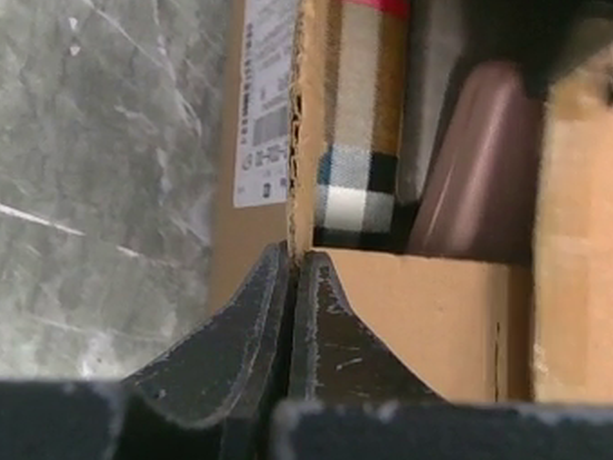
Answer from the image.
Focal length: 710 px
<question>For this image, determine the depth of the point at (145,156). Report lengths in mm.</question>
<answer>About 297 millimetres from the camera.</answer>
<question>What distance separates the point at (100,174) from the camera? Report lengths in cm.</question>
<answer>Approximately 29.0 centimetres.</answer>
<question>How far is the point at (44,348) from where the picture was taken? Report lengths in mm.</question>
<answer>Roughly 283 millimetres.</answer>
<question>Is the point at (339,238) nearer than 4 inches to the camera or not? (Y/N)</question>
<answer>N</answer>
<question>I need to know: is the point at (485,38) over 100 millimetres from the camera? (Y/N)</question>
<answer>Y</answer>
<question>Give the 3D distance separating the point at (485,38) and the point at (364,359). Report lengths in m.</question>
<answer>Estimated: 0.201 metres.</answer>
